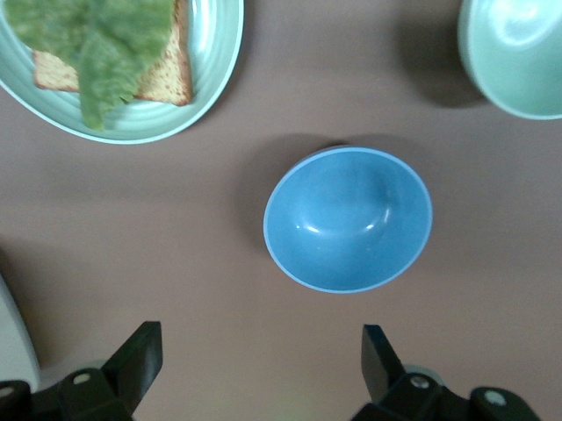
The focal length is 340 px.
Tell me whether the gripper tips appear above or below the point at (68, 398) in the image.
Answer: Above
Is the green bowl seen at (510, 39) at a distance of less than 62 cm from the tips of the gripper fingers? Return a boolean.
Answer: True
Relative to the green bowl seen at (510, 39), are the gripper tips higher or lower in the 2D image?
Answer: Lower
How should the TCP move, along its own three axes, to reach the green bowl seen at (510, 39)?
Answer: 17.8 cm to the right / 18.4 cm up / 10.2 cm forward
